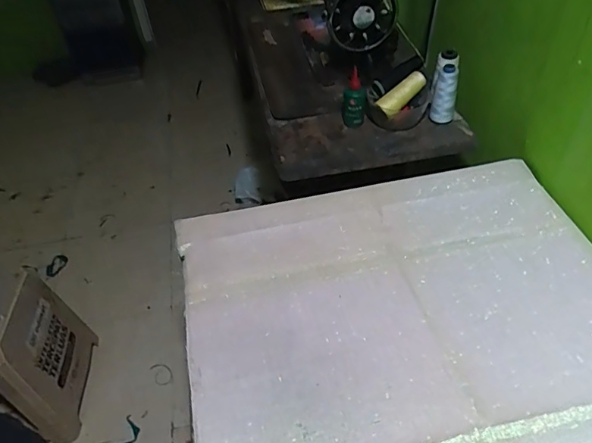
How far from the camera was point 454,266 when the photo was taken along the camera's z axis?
2.331 feet

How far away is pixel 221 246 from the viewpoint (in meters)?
0.766

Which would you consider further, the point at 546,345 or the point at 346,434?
the point at 546,345

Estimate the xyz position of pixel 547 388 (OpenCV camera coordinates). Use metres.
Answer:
(0.300, 0.199, 0.572)

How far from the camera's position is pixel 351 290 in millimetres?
696

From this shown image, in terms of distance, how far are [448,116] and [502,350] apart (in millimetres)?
521

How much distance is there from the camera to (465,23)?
1.002 m

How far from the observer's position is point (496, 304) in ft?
2.168

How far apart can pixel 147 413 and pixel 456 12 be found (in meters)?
1.288

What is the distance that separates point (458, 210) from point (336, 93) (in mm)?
428

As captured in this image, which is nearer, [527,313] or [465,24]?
[527,313]

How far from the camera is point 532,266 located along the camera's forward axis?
0.700 meters

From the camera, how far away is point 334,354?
62.1 cm

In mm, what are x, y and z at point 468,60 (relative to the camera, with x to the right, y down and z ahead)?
(362, -337, 1007)

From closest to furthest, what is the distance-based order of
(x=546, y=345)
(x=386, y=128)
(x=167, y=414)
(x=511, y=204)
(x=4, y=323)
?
(x=546, y=345), (x=511, y=204), (x=386, y=128), (x=4, y=323), (x=167, y=414)

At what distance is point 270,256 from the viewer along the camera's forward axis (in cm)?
73.5

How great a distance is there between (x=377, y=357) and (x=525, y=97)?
0.526 meters

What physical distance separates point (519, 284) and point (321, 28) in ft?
2.921

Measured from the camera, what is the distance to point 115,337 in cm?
158.2

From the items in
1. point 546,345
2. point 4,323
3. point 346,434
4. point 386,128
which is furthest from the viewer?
point 4,323

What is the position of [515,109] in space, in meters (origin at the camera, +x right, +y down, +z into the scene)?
(0.390, -0.199, 0.855)

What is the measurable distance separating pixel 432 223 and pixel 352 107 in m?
0.319
